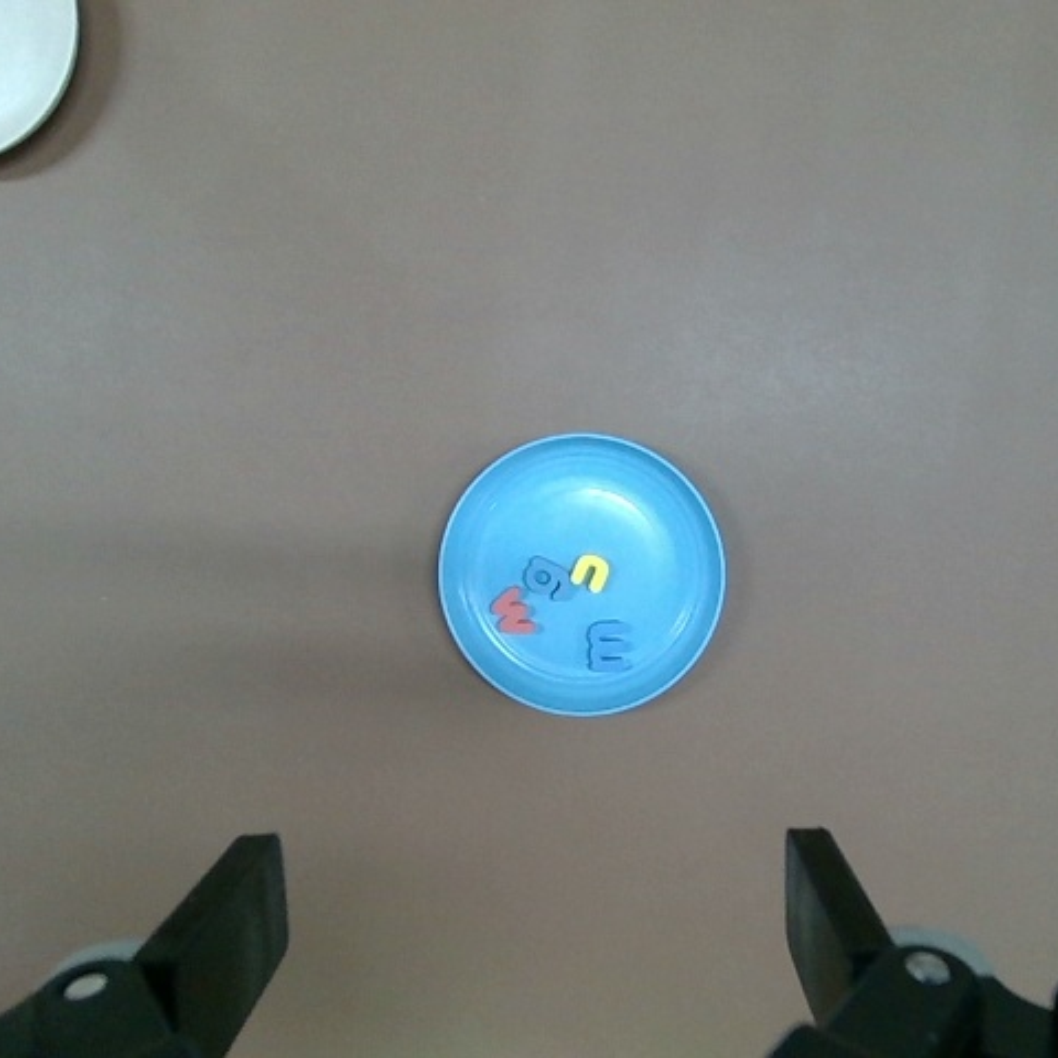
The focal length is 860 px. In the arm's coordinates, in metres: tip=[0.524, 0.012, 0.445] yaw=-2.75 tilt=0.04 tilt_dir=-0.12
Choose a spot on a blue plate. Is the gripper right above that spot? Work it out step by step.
Blue plate: pixel (580, 574)
Going straight down, the gripper lands at: (594, 556)
Gap right in the image ≈ -0.009 m
Gap up in the image ≈ -0.012 m
Image right, in the arm's axes = (cos(yaw), sin(yaw)) = (cos(-2.75), sin(-2.75)) = (-0.924, -0.382)
Image up, in the arm's axes = (-sin(yaw), cos(yaw)) = (0.382, -0.924)
Move = gap right · image right + gap up · image up = -0.009 · (-0.924, -0.382) + (-0.012) · (0.382, -0.924) = (0.004, 0.015) m
Target = tip + move = (0.524, 0.012) + (0.004, 0.015) = (0.528, 0.027) m
Distance to move = √(0.004² + 0.015²) = 0.016 m
Lined up (within 0.02 m)? 0.016 < 0.02, so yes
